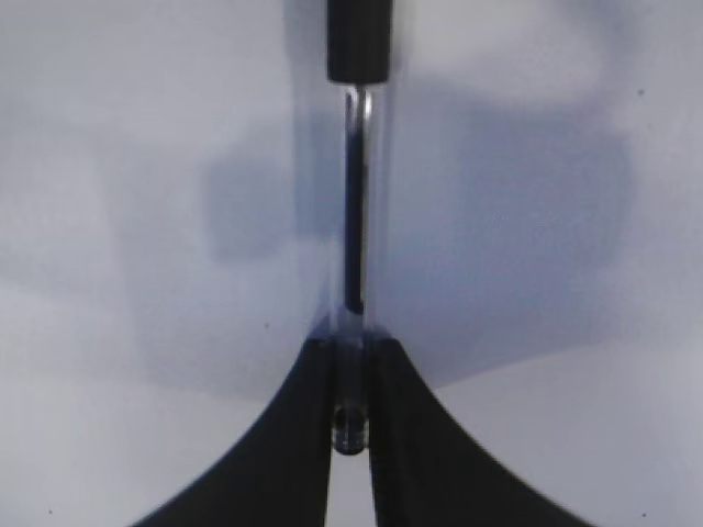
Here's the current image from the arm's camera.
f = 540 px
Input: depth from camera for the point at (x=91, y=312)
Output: 11 centimetres
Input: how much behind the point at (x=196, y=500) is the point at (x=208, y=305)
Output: 5 centimetres
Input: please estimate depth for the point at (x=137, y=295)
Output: 11 centimetres
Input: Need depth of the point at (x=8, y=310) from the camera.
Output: 11 centimetres
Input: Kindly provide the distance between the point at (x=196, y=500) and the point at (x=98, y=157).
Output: 6 centimetres
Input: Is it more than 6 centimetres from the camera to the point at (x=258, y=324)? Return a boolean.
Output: True
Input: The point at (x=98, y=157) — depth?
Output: 10 centimetres
